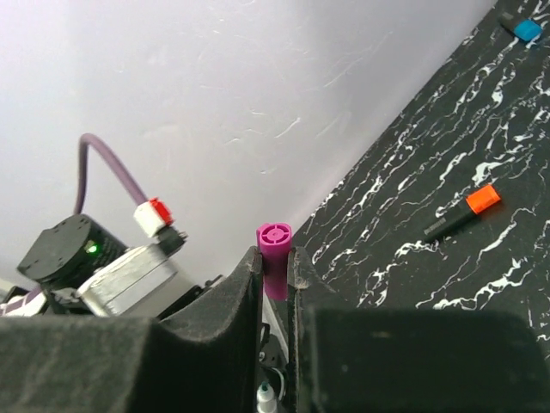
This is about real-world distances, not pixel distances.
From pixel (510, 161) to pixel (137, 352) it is 53.8 cm.
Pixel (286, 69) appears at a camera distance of 65.7 cm.
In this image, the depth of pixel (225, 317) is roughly 7.7 cm.
